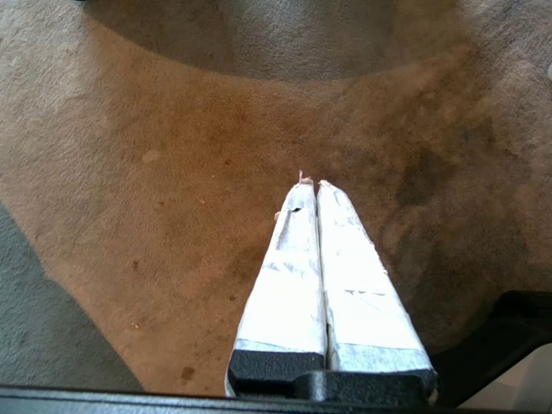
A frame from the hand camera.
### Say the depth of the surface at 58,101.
about 602 millimeters

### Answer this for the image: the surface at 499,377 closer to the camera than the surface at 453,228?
yep

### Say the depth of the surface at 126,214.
about 594 millimeters

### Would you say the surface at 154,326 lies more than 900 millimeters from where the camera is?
nope

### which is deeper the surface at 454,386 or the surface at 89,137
the surface at 89,137

